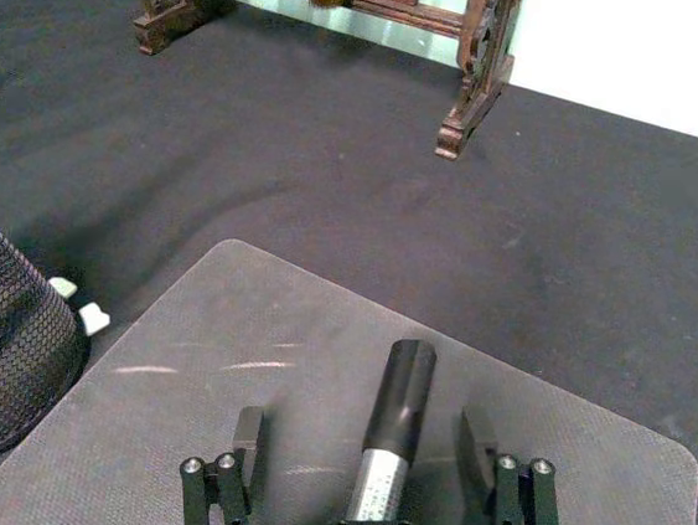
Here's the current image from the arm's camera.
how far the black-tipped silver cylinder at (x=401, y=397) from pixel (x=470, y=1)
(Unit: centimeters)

21.5 centimetres

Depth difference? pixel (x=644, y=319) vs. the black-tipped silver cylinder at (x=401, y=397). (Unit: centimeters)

4.3 centimetres

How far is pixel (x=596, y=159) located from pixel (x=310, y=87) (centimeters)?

19.5 centimetres

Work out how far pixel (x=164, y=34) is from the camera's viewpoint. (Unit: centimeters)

38.0 centimetres

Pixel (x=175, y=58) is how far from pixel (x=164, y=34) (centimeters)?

2.5 centimetres

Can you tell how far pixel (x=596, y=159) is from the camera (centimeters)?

29.4 centimetres

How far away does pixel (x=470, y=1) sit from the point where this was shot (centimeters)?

26.6 centimetres

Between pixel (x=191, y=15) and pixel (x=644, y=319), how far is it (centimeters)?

38.6 centimetres

